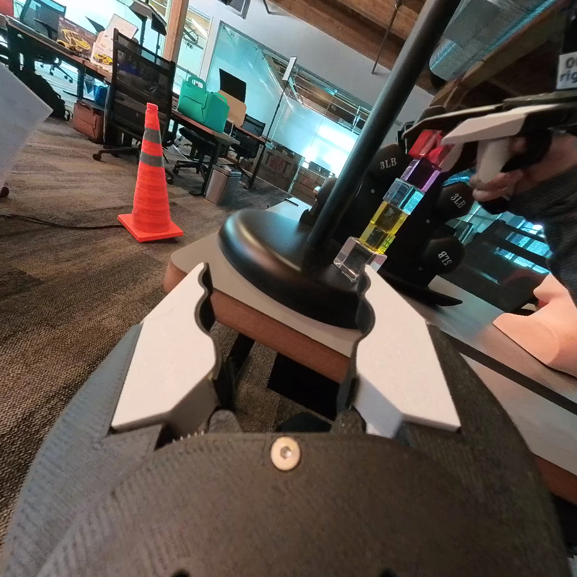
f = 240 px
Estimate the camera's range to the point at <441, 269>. roughly 48.8 centimeters
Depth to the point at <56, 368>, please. roughly 72.9 centimeters
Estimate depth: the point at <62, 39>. roughly 265.8 centimeters
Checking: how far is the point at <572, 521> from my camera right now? roughly 23.6 centimeters
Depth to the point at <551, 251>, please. roughly 32.2 centimeters
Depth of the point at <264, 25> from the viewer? roughly 490.3 centimeters
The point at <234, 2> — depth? roughly 483.5 centimeters
